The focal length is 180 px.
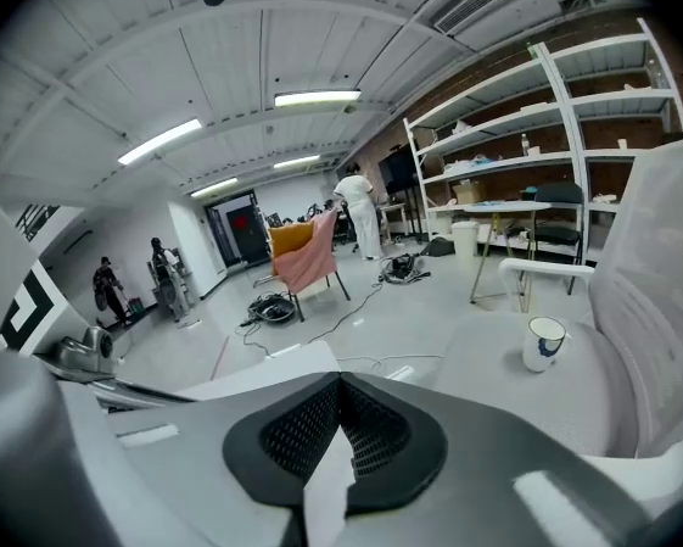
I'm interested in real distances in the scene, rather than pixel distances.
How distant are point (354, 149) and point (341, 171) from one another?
1.092 meters

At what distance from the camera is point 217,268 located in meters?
4.945

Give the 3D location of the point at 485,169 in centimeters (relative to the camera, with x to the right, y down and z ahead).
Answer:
(155.2, -113.5, 155.7)

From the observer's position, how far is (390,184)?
11.042ft

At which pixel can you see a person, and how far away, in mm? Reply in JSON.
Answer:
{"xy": [353, 207], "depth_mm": 2657}

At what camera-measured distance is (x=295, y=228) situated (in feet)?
4.617

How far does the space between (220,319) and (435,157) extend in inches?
157.39

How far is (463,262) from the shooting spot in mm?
1815

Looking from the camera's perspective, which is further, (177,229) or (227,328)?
(177,229)

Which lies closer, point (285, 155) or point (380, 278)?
point (380, 278)

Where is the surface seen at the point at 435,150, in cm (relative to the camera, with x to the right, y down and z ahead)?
(126.1, -167.1, 208.2)

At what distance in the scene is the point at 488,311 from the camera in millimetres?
997

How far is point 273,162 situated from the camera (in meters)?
4.194

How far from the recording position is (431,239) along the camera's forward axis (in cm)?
260.3

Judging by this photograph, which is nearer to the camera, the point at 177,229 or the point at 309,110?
the point at 309,110

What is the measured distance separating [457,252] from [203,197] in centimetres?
642.3

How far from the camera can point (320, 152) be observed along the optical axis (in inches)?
178.65

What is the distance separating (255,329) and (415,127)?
3.288 m

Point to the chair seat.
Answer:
[522, 390]

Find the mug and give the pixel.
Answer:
[543, 344]
